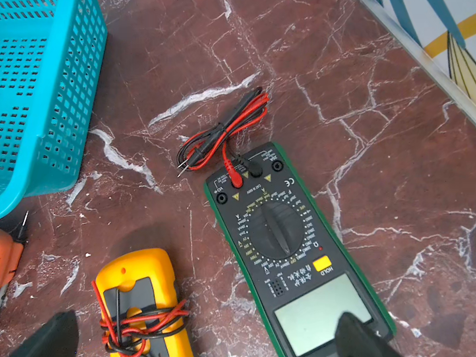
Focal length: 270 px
For a straight-on approach to the yellow multimeter at [153, 330], shift the end effector 4.0 centimeters to the left and 11.1 centimeters down.
In the pointing direction, the distance still to close between the jaws and the yellow multimeter at [153, 330] is 7.5 centimeters.
